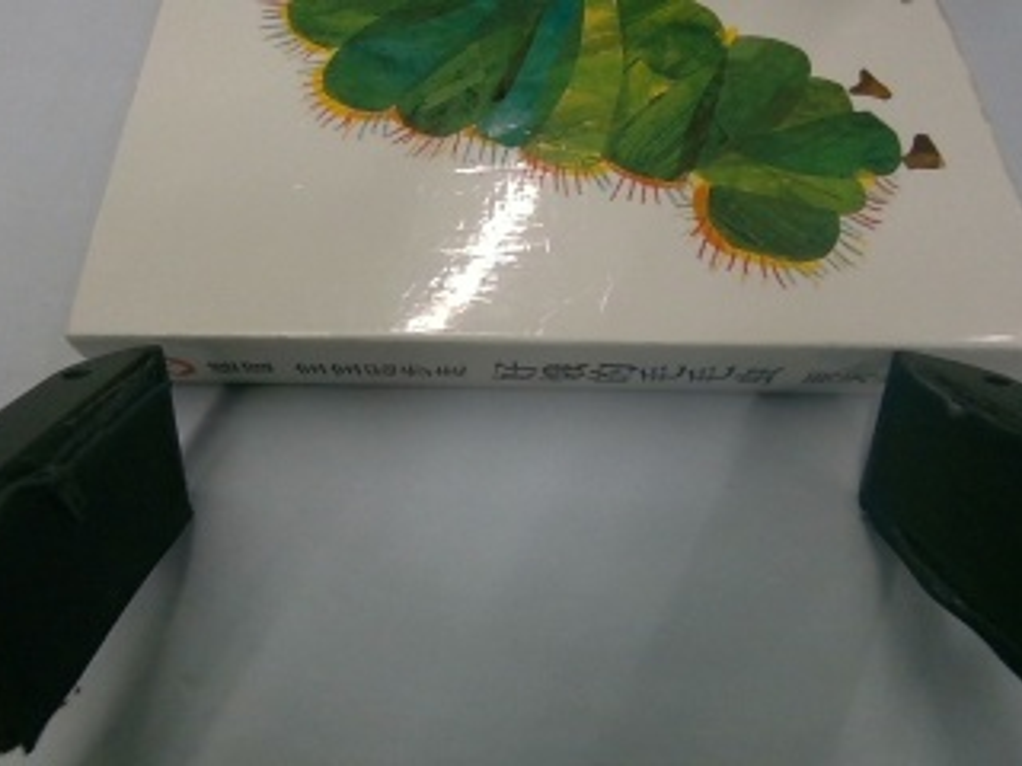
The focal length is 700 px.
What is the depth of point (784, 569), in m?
0.094
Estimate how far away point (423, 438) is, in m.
0.100
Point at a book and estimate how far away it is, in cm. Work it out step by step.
Position in the image: (570, 240)
Edge pixels: (106, 194), (1014, 194)
Size in pixels = 1014 - 106 = 908 px
Real size ≈ 12.3 cm
Distance = focal length · real size / size in pixels = 700 · 12.3 / 908 = 9.5 cm
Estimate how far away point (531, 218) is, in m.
0.095
